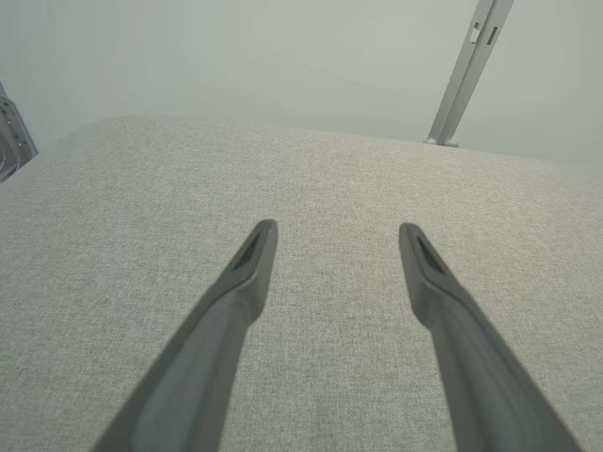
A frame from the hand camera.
Between the point at <291, 214> and the point at <480, 166>, the greater distance from the camera belongs to the point at <480, 166>.
The point at <351, 277> appears at a camera distance of 228 mm.
In terms of distance to the camera, between the point at <323, 182> and the point at <543, 321> the larger belongs to the point at <323, 182>.
The picture puts the point at <345, 201> at a depth of 289 mm.
The point at <538, 139> is at a depth of 723 mm.
Straight-line distance, the point at <480, 166> to the point at <543, 321>: 221 mm.
